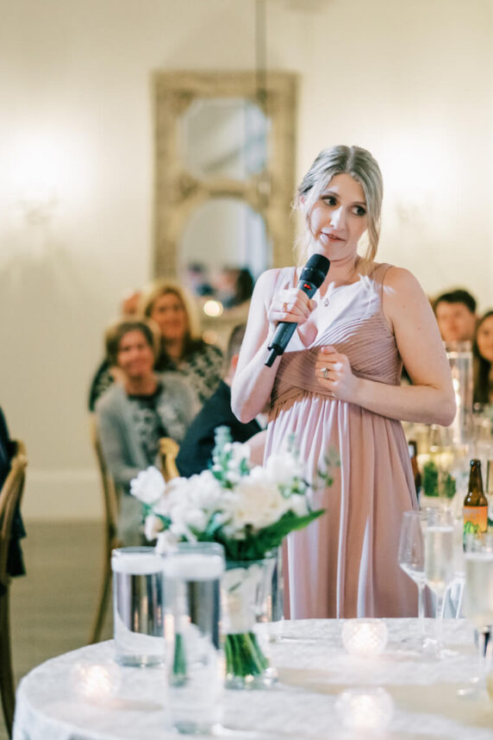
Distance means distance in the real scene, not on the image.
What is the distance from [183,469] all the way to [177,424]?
1742 millimetres

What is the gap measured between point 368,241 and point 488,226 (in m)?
7.72

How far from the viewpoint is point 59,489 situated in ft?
31.8

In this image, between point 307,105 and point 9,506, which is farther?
point 307,105

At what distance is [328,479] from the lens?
5.39ft

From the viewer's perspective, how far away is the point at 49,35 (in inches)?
382

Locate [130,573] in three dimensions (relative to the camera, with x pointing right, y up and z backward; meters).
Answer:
(-0.17, -0.30, -1.70)

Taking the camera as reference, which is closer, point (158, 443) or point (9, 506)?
point (9, 506)

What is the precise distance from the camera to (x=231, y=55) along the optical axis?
985cm

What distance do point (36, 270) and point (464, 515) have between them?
24.1 ft

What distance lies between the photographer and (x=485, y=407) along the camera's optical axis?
518 centimetres

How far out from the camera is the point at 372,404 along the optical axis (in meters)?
2.40

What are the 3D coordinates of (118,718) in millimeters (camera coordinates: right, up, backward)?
(-168, -458, -1501)

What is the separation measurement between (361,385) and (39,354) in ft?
25.0

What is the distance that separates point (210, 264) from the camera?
9.83 metres

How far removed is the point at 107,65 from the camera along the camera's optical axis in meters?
9.74

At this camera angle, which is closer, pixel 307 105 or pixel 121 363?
pixel 121 363

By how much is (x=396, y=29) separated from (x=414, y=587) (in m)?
8.18

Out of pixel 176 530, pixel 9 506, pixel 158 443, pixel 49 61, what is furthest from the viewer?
pixel 49 61

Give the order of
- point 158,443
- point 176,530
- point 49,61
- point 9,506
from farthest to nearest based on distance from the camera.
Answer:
1. point 49,61
2. point 158,443
3. point 9,506
4. point 176,530

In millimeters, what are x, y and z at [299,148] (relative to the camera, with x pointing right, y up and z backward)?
(453, 1890, -9858)

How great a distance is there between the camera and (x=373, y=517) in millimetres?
2453

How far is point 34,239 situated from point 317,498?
301 inches
